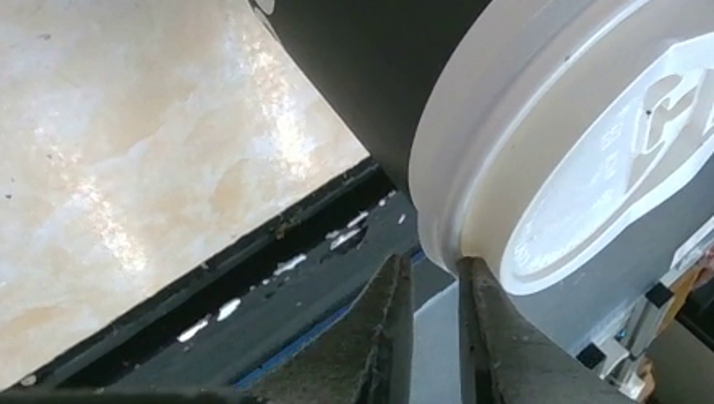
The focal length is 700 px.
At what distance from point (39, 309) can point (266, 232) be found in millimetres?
88

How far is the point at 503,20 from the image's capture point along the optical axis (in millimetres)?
120

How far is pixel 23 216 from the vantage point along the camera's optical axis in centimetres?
21.5

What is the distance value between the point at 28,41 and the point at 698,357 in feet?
14.26

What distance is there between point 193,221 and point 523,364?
0.635 ft

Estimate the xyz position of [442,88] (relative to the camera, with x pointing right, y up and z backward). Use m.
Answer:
(0.016, 0.021, -0.128)

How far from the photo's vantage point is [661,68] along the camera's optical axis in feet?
0.38

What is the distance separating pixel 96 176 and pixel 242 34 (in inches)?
2.41

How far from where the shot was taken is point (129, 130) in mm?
216

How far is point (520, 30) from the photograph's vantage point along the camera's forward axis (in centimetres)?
11.7

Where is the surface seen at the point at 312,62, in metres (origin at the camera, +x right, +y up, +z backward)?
(-0.010, 0.034, -0.170)

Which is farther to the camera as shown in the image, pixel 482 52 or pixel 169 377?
pixel 169 377

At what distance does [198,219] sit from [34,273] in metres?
0.06

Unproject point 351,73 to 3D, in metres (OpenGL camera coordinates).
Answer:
(-0.001, 0.028, -0.153)

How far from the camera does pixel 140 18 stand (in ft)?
0.64

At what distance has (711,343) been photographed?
3.89 m

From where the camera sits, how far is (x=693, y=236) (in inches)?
31.66

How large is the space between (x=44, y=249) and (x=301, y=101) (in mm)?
95

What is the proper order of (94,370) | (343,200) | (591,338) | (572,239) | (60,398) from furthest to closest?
(591,338)
(343,200)
(94,370)
(572,239)
(60,398)

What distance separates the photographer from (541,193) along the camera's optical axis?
4.78 inches

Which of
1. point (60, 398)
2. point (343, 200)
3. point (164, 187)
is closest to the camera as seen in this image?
point (60, 398)

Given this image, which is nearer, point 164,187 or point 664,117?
point 664,117

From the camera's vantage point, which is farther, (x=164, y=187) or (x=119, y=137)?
(x=164, y=187)
